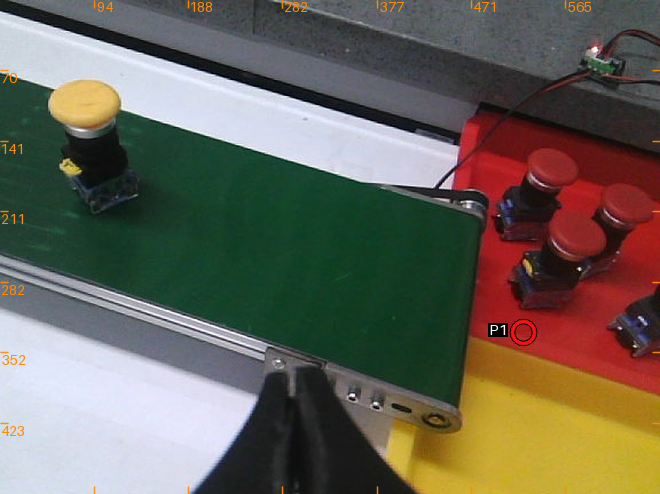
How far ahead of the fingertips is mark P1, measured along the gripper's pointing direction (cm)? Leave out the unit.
28.2
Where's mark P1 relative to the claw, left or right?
right
